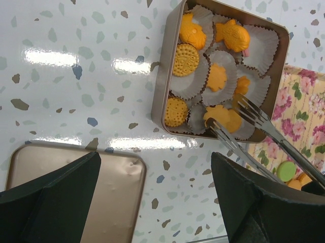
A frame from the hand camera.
Prompt: Which way must you shift to be aligned with the paper cup at <196, 84>: left or right?
Response: Right.

Prompt: Tell me the along-axis distance from the gripper's tips to the lid at <119, 203>. Answer in centimeters.
Response: Approx. 3.6 centimetres.

Prompt: How far ahead along the tool axis is the paper cup at <196, 84> from the TCP (centimeters)?
Response: Approx. 16.8 centimetres.

Prompt: is it lined up with the tin at <163, 85> within 2 centimetres or not
Response: Nope.

